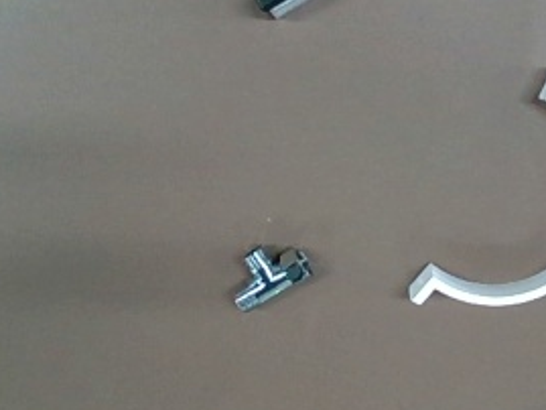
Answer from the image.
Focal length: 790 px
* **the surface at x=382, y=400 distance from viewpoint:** 23.4 inches
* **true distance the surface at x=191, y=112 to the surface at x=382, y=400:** 10.1 inches
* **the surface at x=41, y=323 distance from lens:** 23.8 inches
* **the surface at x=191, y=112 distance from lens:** 22.1 inches
